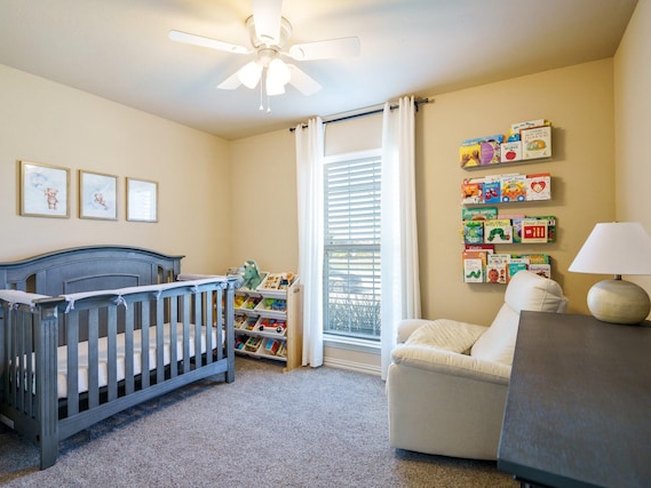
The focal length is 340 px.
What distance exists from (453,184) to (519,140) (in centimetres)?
55

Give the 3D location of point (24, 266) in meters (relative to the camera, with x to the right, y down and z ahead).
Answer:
(-1.98, 0.15, 2.27)

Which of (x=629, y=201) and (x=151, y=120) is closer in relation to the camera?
(x=629, y=201)

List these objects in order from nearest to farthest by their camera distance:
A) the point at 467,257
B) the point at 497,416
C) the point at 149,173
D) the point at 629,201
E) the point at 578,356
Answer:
the point at 578,356
the point at 497,416
the point at 629,201
the point at 467,257
the point at 149,173

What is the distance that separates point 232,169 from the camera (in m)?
4.04

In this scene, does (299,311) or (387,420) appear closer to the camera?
(387,420)

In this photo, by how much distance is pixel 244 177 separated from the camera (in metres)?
3.94

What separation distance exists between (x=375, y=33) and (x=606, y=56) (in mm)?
1589

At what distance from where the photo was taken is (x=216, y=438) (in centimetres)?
205

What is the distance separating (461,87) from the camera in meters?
2.71

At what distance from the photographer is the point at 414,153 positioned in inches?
113

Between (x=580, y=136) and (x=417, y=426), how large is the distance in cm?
221

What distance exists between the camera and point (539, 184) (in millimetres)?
2417

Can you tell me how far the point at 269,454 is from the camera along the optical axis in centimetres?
189

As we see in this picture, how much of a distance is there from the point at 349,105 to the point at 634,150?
204cm

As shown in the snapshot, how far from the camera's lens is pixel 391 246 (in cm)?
294

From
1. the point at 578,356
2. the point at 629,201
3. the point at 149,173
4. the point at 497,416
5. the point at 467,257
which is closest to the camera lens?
the point at 578,356

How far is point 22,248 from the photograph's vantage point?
2.38m

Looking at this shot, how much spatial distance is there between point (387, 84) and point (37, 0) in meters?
2.13

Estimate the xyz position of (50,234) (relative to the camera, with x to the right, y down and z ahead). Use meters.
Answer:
(-2.02, -0.07, 2.53)

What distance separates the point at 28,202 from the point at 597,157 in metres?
3.94

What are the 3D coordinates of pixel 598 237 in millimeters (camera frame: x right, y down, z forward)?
(1233, -31, 1538)
